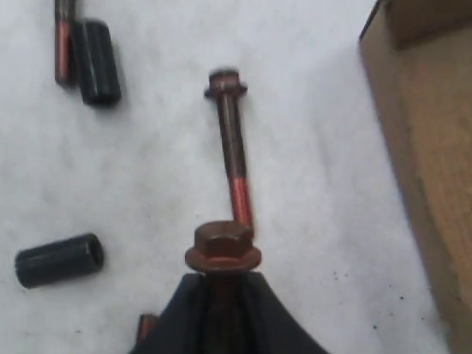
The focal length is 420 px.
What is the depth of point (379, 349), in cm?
18.9
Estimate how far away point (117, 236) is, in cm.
20.3
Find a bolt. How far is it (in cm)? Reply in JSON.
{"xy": [224, 249], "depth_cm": 10.2}
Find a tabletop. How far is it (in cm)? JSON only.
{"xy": [118, 172], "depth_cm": 20.5}
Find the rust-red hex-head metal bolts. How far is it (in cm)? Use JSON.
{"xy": [234, 146], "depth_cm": 19.1}
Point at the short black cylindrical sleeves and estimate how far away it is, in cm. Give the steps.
Position in the image: (58, 260)
Edge pixels: (54, 242), (64, 280)
Apparent size = sqrt((64 - 54)**2 + (280 - 242)**2) = 39 px
Actual size ~ 1.8 cm
Depth = focal length * actual size / apparent size = 420 * 1.8 / 39 = 19.4 cm
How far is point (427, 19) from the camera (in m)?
0.182
